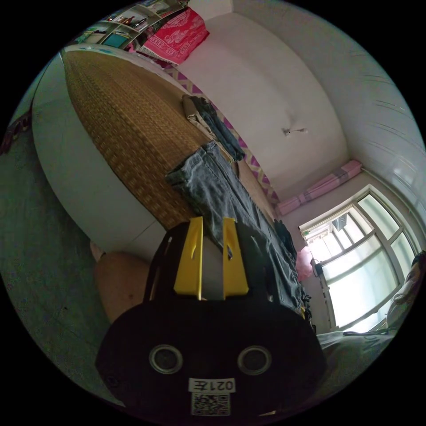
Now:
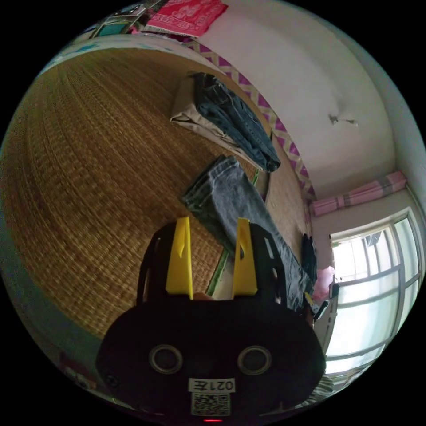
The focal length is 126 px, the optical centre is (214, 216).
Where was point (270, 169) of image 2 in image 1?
[238, 159]
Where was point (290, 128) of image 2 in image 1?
[250, 144]
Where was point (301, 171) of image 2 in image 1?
[263, 180]
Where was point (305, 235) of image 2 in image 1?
[275, 220]
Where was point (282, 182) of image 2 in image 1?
[247, 178]
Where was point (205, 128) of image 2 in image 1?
[203, 125]
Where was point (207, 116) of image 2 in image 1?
[204, 119]
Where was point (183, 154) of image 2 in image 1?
[195, 133]
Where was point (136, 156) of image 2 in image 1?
[178, 123]
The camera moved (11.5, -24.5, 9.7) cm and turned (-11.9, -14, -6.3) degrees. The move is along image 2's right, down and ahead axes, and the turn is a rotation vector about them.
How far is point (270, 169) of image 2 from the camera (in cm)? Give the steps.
In image 1: (238, 159)
Lens distortion: too large to triangulate
Estimated depth ≈ 42.6 cm
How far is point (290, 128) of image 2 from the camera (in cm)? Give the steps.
In image 1: (250, 144)
Lens distortion: too large to triangulate
Estimated depth ≈ 125.0 cm
